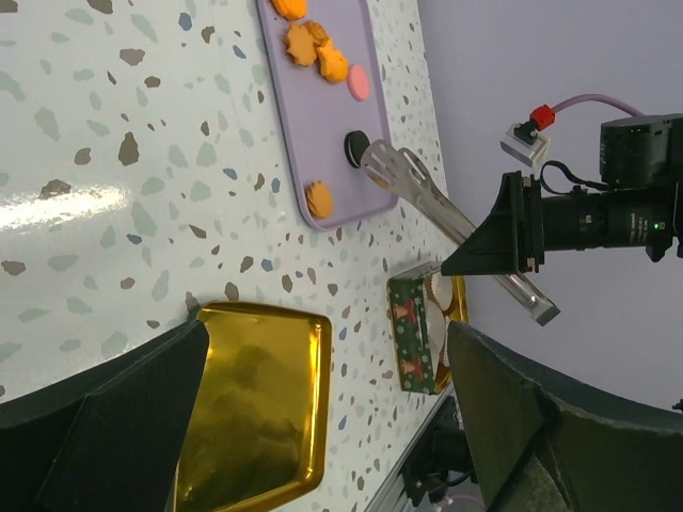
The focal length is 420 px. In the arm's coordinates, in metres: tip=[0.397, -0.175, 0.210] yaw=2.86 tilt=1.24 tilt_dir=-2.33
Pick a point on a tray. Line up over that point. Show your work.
Tray: pixel (318, 109)
Spot straight below the gripper: (82, 325)
Error right in the picture ≈ 0.223 m
Error up in the picture ≈ 0.248 m
Picture right, in the arm's axes = (cos(yaw), sin(yaw)) = (cos(2.86), sin(2.86)) = (-0.961, 0.278)
Picture up, in the arm's axes = (-sin(yaw), cos(yaw)) = (-0.278, -0.961)
Move = error right × picture right + error up × picture up = 0.223 × (-0.961, 0.278) + 0.248 × (-0.278, -0.961) = (-0.283, -0.176) m
Target = tip + move = (0.397, -0.175) + (-0.283, -0.176) = (0.114, -0.351) m
Distance to move = √((-0.283)² + (-0.176)²) = 0.333 m
Already lined up (within 0.02 m)? 0.333 ≥ 0.02, so no
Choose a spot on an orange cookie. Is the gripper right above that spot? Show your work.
Orange cookie: pixel (297, 40)
Spot straight below the gripper: (82, 325)
Error right in the picture ≈ 0.168 m
Error up in the picture ≈ 0.296 m
Picture right, in the arm's axes = (cos(yaw), sin(yaw)) = (cos(2.86), sin(2.86)) = (-0.961, 0.278)
Picture up, in the arm's axes = (-sin(yaw), cos(yaw)) = (-0.278, -0.961)
Move = error right × picture right + error up × picture up = 0.168 × (-0.961, 0.278) + 0.296 × (-0.278, -0.961) = (-0.244, -0.238) m
Target = tip + move = (0.397, -0.175) + (-0.244, -0.238) = (0.153, -0.413) m
Distance to move = √((-0.244)² + (-0.238)²) = 0.341 m
Lined up (within 0.02 m)? 0.341 ≥ 0.02, so no
